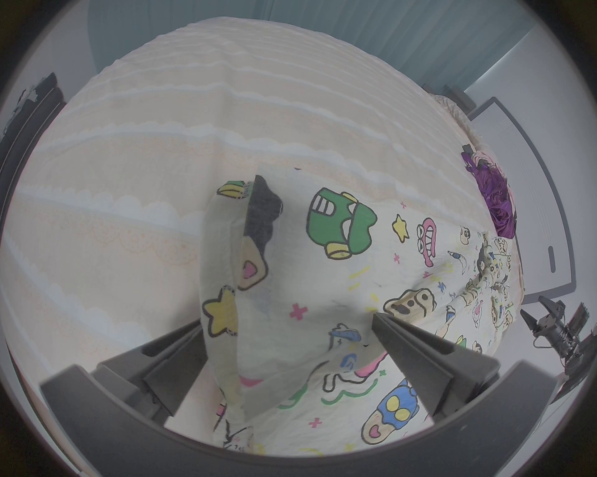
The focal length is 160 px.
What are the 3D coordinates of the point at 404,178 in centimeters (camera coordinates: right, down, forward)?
(12.4, -7.1, 16.0)

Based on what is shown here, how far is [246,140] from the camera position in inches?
4.38

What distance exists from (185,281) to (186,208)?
4.4cm

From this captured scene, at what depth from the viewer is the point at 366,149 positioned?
0.153 meters

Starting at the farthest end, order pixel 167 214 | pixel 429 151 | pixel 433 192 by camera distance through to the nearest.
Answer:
1. pixel 429 151
2. pixel 433 192
3. pixel 167 214

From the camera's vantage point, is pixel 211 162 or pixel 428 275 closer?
pixel 211 162

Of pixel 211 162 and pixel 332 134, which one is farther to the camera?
pixel 332 134

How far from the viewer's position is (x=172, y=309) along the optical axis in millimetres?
68

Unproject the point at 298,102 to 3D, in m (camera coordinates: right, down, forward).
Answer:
(0.000, -0.151, 0.146)

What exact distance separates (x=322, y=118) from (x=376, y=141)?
0.235 feet

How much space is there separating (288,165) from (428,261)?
0.156m

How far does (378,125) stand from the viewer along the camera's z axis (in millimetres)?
184

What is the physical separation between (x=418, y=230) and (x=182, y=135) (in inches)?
8.67

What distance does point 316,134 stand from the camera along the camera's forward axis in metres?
0.136

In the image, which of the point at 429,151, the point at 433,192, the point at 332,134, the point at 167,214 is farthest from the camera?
the point at 429,151

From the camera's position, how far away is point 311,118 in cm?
14.2

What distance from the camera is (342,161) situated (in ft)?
0.438

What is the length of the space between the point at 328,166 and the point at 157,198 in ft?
0.420

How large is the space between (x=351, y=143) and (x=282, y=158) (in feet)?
0.272

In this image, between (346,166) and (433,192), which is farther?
(433,192)

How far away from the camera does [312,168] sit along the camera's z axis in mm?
121

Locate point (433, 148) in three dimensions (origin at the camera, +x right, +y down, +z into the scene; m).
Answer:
(0.273, -0.182, 0.238)

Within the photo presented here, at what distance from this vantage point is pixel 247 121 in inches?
4.62
